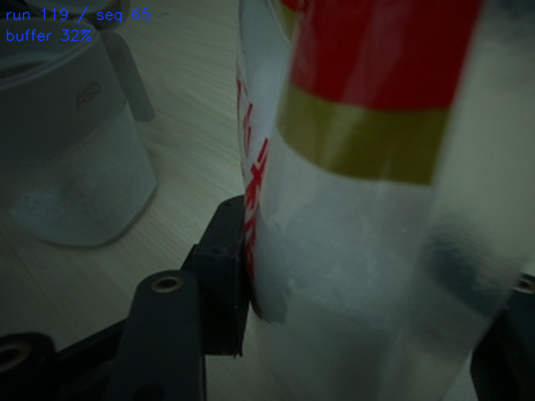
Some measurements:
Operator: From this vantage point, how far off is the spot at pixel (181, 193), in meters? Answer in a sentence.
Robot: That's 0.249 meters.
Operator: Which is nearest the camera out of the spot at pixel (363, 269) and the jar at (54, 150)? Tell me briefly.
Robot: The spot at pixel (363, 269), it seems.
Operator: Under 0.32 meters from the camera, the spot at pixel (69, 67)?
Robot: yes
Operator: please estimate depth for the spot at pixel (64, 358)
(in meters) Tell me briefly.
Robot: Around 0.063 meters.
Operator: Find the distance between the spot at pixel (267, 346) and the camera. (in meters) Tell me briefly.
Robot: Close to 0.086 meters.
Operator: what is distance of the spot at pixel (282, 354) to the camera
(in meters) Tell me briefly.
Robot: Roughly 0.081 meters.
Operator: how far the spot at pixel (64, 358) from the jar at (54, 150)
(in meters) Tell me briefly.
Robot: Best guess: 0.134 meters.
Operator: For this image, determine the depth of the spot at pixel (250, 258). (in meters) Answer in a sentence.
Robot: It's about 0.081 meters away.
